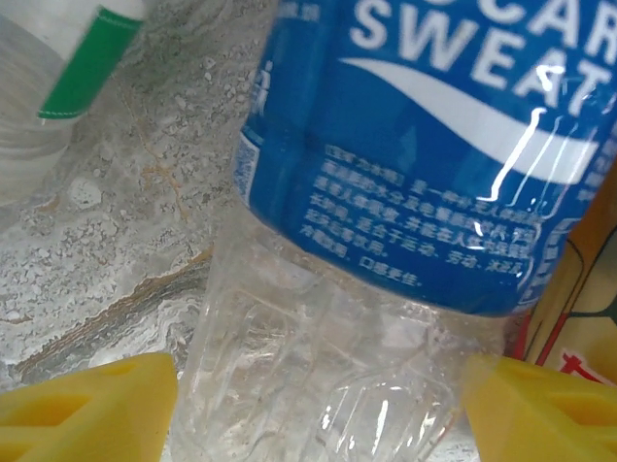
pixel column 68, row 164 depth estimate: 11.9 centimeters
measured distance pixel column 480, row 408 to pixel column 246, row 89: 10.0 centimeters
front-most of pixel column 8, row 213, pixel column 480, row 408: pixel column 480, row 408
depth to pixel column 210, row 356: 13.9 centimeters
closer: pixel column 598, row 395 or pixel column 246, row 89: pixel column 598, row 395
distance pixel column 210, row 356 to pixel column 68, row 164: 8.0 centimeters
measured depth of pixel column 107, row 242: 12.8 centimeters
